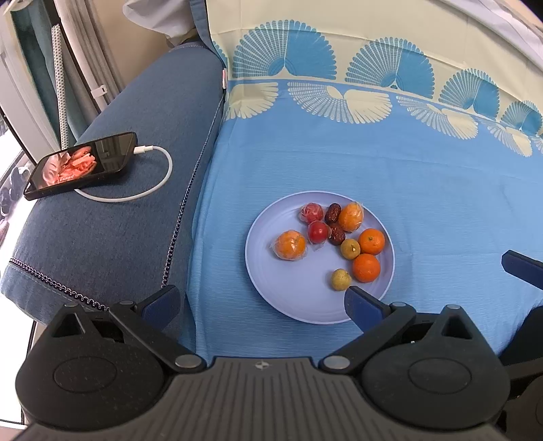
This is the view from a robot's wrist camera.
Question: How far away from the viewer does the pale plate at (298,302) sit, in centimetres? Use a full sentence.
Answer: The pale plate at (298,302) lies at roughly 29.4 centimetres from the camera.

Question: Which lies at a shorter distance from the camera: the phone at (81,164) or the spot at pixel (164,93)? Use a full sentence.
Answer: Of the spot at pixel (164,93) and the phone at (81,164), the one nearer the lens is the phone at (81,164).

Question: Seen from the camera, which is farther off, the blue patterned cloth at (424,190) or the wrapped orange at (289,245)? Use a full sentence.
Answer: Of the blue patterned cloth at (424,190) and the wrapped orange at (289,245), the one sitting further away is the blue patterned cloth.

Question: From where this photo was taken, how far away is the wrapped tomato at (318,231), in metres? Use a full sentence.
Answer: The wrapped tomato at (318,231) lies at roughly 0.322 metres from the camera.

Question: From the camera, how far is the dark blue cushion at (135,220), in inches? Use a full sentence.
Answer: The distance between the lens and the dark blue cushion at (135,220) is 9.5 inches.

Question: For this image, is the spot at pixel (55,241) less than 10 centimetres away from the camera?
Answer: nope

